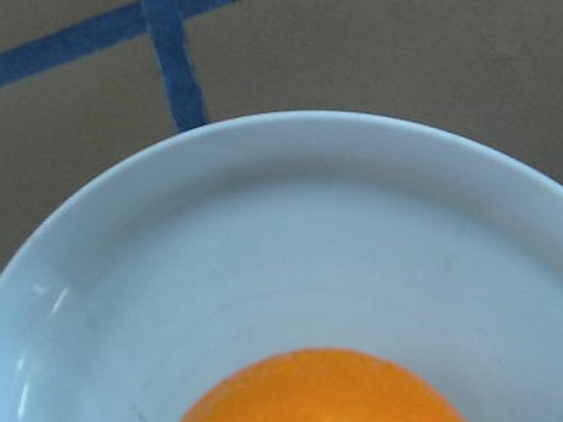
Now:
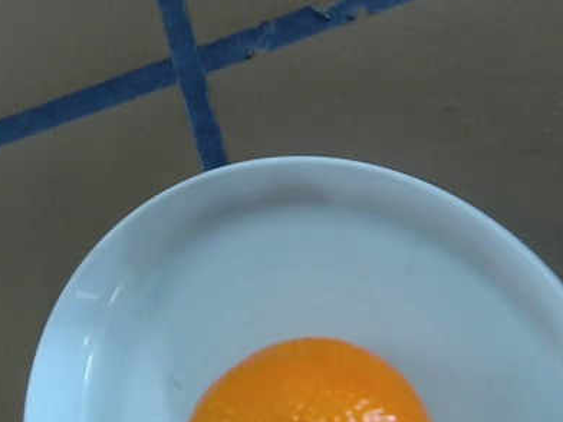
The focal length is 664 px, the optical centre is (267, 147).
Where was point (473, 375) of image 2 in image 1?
[536, 409]
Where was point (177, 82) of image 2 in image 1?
[147, 31]
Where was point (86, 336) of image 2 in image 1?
[21, 358]
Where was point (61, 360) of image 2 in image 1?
out of view
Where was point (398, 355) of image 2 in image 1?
[434, 382]
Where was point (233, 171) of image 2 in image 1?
[216, 135]
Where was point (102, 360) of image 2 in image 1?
[42, 389]
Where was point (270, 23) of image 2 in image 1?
out of view
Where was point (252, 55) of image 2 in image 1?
out of view
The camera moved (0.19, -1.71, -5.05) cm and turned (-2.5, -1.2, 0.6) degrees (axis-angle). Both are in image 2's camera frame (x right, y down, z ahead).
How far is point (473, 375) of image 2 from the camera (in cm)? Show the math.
Same point in image 1: (536, 409)
Lens distortion: small
With the camera's turn undone = (536, 409) rotated by (2.5, 1.2, -0.6) degrees = (550, 375)
Shift in x = 550 - 473 = 77 px
Pixels from centre = 550 - 267 = 283 px
Depth = (focal length * move right - pixels from centre * move ahead) / shift = (664 * 0.19 - 283 * (-5.05)) / 77 = (126.16 - (-1429.15)) / 77 = 1555.31 / 77 = 20.2 cm
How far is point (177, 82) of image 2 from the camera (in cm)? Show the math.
Same point in image 1: (147, 31)
Lens distortion: small
With the camera's turn undone = (147, 31) rotated by (2.5, 1.2, -0.6) degrees = (159, 3)
Shift in y = 3 - 82 = -79 px
Pixels from centre = 3 - 147 = -144 px
Depth = (focal length * move down - pixels from centre * move ahead) / shift = (664 * (-1.71) - (-144) * (-5.05)) / (-79) = (-1135.44 - 727.2) / (-79) = -1862.64 / (-79) = 23.6 cm
